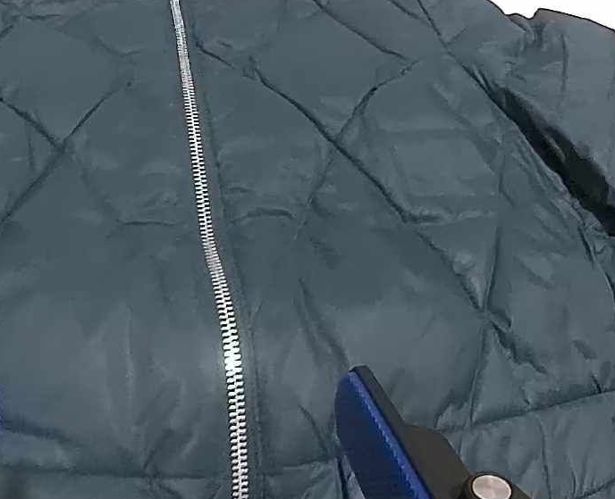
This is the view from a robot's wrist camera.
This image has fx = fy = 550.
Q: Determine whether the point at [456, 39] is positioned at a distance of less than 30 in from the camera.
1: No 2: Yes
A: 2: Yes
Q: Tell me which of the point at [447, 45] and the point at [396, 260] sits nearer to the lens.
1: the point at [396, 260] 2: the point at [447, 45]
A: 1: the point at [396, 260]
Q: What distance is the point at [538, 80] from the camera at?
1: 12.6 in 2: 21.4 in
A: 1: 12.6 in
